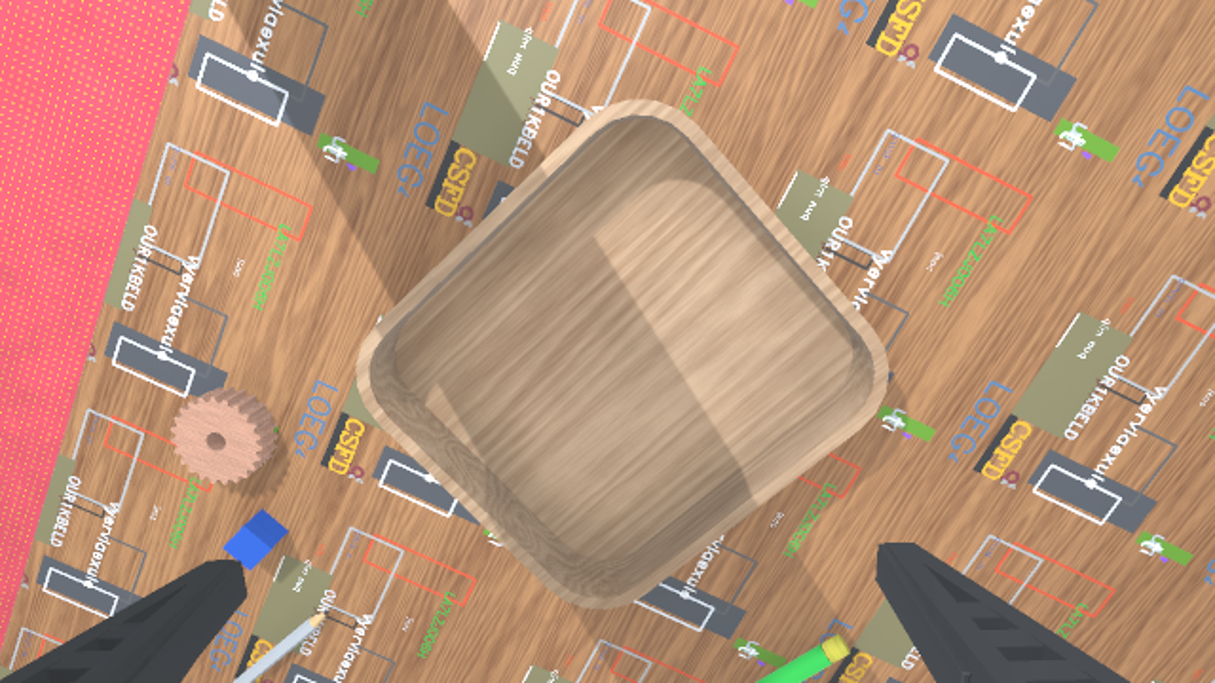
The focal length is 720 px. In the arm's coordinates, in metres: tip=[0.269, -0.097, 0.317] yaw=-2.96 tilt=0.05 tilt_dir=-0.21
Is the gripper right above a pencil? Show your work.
Pencil: pixel (281, 649)
Where the gripper would land: (624, 264)
Offset right in the picture ≈ -0.219 m
Offset up in the picture ≈ -0.232 m
Picture right, in the arm's axes = (cos(yaw), sin(yaw)) = (cos(-2.96), sin(-2.96)) = (-0.984, -0.181)
Picture up, in the arm's axes = (-sin(yaw), cos(yaw)) = (0.181, -0.984)
Move = offset right × picture right + offset up × picture up = -0.219 × (-0.984, -0.181) + (-0.232) × (0.181, -0.984) = (0.174, 0.268) m
Goal = tip + move = (0.269, -0.097) + (0.174, 0.268) = (0.443, 0.171) m
Length of the move = √(0.174² + 0.268²) = 0.320 m
Lined up (within 0.02 m)? 0.320 ≥ 0.02, so no
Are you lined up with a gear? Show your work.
Gear: pixel (224, 435)
Where the gripper would land: (624, 264)
Offset right in the picture ≈ -0.223 m
Offset up in the picture ≈ -0.087 m
Picture right, in the arm's axes = (cos(yaw), sin(yaw)) = (cos(-2.96), sin(-2.96)) = (-0.984, -0.181)
Picture up, in the arm's axes = (-sin(yaw), cos(yaw)) = (0.181, -0.984)
Move = offset right × picture right + offset up × picture up = -0.223 × (-0.984, -0.181) + (-0.087) × (0.181, -0.984) = (0.204, 0.126) m
Goal = tip + move = (0.269, -0.097) + (0.204, 0.126) = (0.473, 0.029) m
Length of the move = √(0.204² + 0.126²) = 0.240 m
Lined up (within 0.02 m)? 0.240 ≥ 0.02, so no
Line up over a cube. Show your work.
Cube: pixel (255, 539)
Where the gripper would land: (624, 264)
Offset right in the picture ≈ -0.215 m
Offset up in the picture ≈ -0.150 m
Picture right, in the arm's axes = (cos(yaw), sin(yaw)) = (cos(-2.96), sin(-2.96)) = (-0.984, -0.181)
Picture up, in the arm's axes = (-sin(yaw), cos(yaw)) = (0.181, -0.984)
Move = offset right × picture right + offset up × picture up = -0.215 × (-0.984, -0.181) + (-0.150) × (0.181, -0.984) = (0.184, 0.187) m
Goal = tip + move = (0.269, -0.097) + (0.184, 0.187) = (0.453, 0.090) m
Length of the move = √(0.184² + 0.187²) = 0.262 m
Lined up before moving (within 0.02 m)? 0.262 ≥ 0.02, so no
